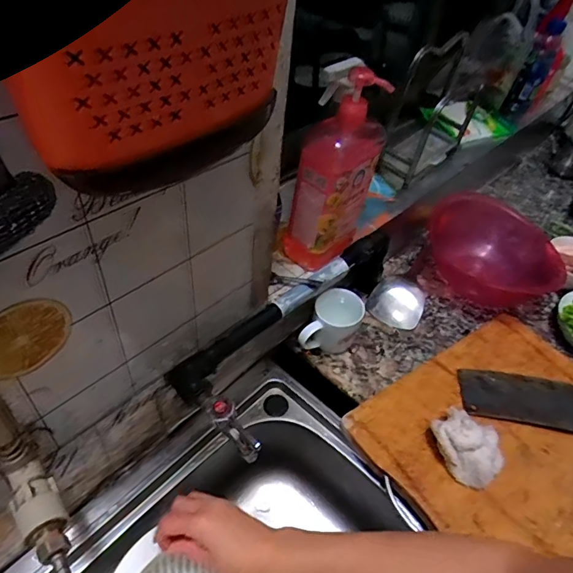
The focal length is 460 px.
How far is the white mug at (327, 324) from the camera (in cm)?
73.2
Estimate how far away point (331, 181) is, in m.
0.581
